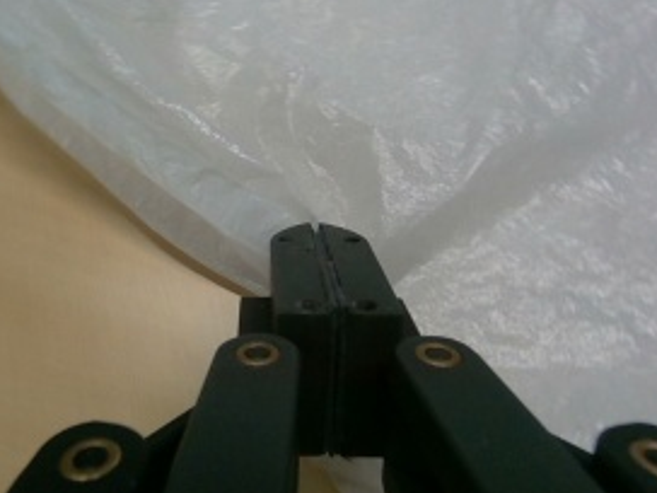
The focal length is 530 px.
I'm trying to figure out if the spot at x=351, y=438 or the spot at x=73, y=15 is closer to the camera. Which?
the spot at x=351, y=438

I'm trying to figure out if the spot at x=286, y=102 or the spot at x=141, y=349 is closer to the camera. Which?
the spot at x=141, y=349

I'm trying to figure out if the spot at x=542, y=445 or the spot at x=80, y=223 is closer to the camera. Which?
the spot at x=542, y=445

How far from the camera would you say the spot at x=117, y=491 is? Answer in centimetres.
5.0 cm

